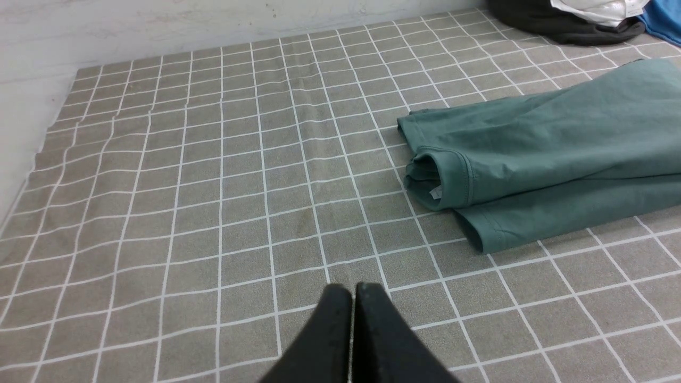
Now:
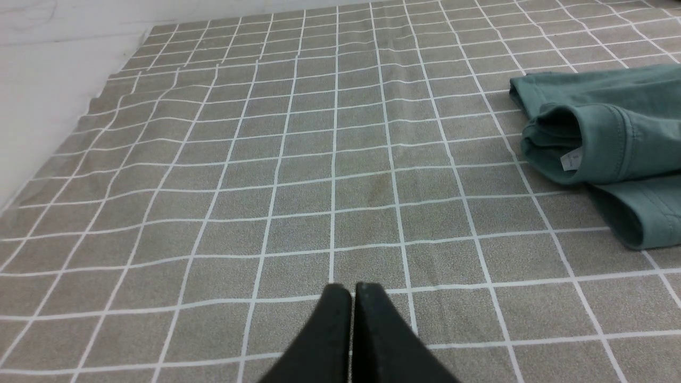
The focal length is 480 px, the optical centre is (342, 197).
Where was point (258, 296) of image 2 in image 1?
[221, 321]
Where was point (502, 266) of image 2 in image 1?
[395, 275]
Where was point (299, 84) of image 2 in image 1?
[227, 127]
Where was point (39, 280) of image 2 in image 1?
[35, 331]
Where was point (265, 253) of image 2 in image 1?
[221, 286]
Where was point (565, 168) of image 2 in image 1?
[434, 197]
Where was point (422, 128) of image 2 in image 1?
[333, 165]
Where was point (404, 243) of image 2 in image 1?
[326, 266]
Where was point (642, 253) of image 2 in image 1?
[487, 255]
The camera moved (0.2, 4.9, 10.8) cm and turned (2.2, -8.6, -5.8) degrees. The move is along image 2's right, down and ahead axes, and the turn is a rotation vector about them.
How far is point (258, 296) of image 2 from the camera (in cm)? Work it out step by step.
Match in image 1: (221, 321)
Lens distortion: small
Without the rotation = (221, 321) rotated by (-2.2, 8.6, 5.8) degrees = (282, 328)
Parallax in y = 328 - 296 = 32 px
Pixels from centre = 328 - 197 = 131 px
Depth = (focal length × move down - pixels from centre × move ahead) / parallax = (480 × 4.9 - 131 × 10.8) / 32 = (2352 - 1414.8) / 32 = 937.2 / 32 = 29.3 cm
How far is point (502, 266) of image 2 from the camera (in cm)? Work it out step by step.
Match in image 1: (395, 275)
Lens distortion: small
Without the rotation = (395, 275) rotated by (-2.2, 8.6, 5.8) degrees = (461, 305)
Parallax in x = 461 - 502 = -41 px
Pixels from centre = 461 - 342 = 119 px
Depth = (focal length × move right - pixels from centre × move ahead) / parallax = (480 × 0.2 - 119 × 10.8) / (-41) = (96 - 1285.2) / (-41) = -1189.2 / (-41) = 29.0 cm
